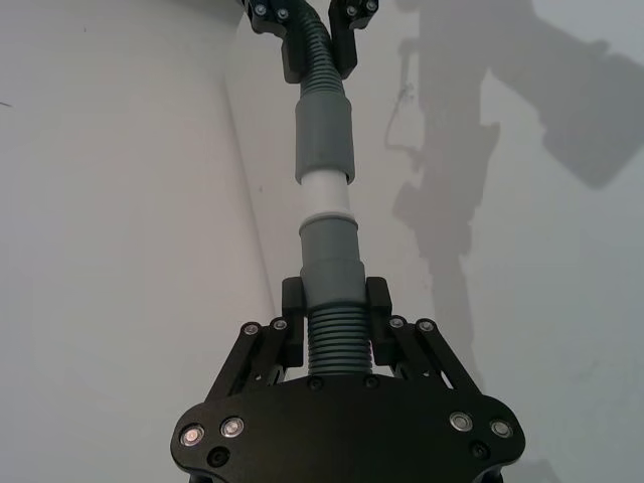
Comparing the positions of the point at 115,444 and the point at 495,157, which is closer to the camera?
the point at 495,157

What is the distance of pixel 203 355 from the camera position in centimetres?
44.3

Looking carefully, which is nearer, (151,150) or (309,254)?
(309,254)

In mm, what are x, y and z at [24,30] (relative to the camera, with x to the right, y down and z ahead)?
(-394, -283, 522)

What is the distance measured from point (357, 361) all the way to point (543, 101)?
197 mm

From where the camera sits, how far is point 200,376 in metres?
0.43

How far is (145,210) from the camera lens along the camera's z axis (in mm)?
485

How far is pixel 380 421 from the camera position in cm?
9.4

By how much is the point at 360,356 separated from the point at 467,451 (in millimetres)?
56

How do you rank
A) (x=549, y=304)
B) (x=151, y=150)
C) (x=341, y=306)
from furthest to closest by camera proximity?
1. (x=151, y=150)
2. (x=549, y=304)
3. (x=341, y=306)

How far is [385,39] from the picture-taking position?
1.192ft

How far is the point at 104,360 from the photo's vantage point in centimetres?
38.8

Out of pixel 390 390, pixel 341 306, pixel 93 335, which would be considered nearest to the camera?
pixel 390 390

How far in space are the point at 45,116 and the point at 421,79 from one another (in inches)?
17.88

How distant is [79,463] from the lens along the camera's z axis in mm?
343

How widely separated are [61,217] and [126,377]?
18.6 cm

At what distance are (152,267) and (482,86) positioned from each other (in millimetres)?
379

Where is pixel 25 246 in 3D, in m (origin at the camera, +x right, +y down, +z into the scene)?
(-0.296, 0.003, 0.393)

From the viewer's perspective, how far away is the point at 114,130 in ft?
1.73

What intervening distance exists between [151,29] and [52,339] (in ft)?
1.72

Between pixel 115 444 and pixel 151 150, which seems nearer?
pixel 115 444

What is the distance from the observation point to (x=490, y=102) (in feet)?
0.85

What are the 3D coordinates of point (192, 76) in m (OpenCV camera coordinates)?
(-0.213, -0.275, 0.652)
